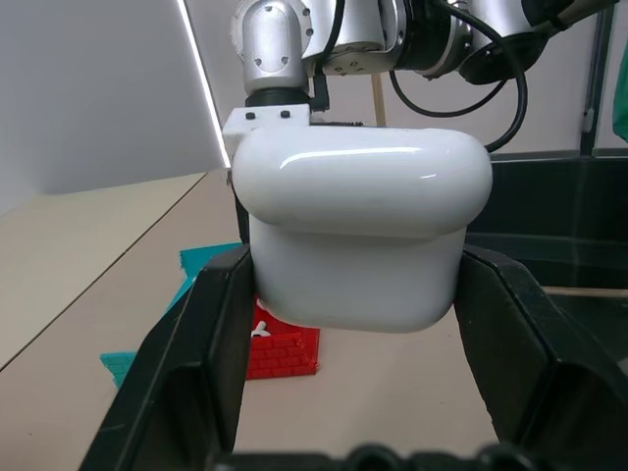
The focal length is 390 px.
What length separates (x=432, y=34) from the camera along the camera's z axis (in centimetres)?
29.1

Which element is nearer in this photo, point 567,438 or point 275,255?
point 567,438

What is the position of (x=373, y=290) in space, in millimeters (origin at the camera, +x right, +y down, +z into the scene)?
(13, 12, 88)

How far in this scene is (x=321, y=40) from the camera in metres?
0.261

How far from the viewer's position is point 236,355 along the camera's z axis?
0.255 feet

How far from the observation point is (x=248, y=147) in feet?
0.253

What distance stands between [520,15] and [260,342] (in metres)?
0.290

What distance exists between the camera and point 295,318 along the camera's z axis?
0.307 feet

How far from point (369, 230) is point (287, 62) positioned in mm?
216

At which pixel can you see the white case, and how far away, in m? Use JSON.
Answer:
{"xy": [363, 235], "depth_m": 0.079}

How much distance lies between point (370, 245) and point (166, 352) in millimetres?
45

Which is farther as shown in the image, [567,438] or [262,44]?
[262,44]

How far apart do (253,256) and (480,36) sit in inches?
11.32

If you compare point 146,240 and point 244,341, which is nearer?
point 244,341

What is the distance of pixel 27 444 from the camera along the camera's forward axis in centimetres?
23.7

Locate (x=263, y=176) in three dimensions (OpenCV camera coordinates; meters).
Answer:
(-0.010, -0.012, 0.074)

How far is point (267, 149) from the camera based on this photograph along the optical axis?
0.246 ft

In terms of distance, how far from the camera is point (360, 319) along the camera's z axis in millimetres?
91
